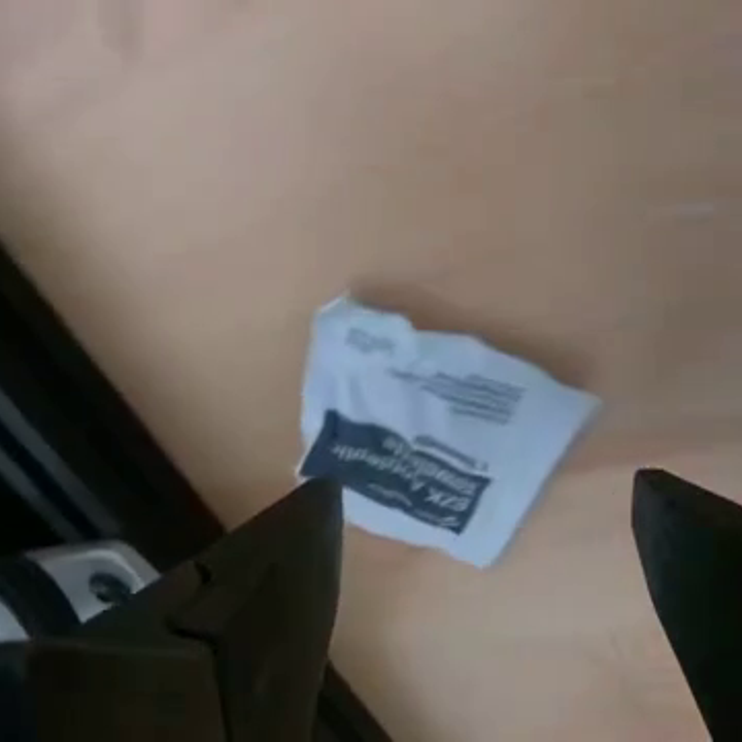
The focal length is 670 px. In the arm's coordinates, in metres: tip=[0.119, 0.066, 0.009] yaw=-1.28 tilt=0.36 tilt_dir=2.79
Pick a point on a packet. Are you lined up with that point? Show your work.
Packet: pixel (437, 431)
Where the gripper would land: (498, 427)
Error right in the image ~ -0.012 m
Error up in the image ~ -0.004 m
Image right, in the arm's axes = (cos(yaw), sin(yaw)) = (cos(-1.28), sin(-1.28)) = (0.287, -0.958)
Image up, in the arm's axes = (-sin(yaw), cos(yaw)) = (0.958, 0.287)
Move = error right * image right + error up * image up = -0.012 * (0.287, -0.958) + (-0.004) * (0.958, 0.287) = (-0.007, 0.010) m
New position = tip + move = (0.119, 0.066) + (-0.007, 0.010) = (0.112, 0.076) m
Distance to move = sqrt((-0.007)**2 + 0.010**2) = 0.012 m
Lined up (within 0.02 m)? 0.012 < 0.02, so yes
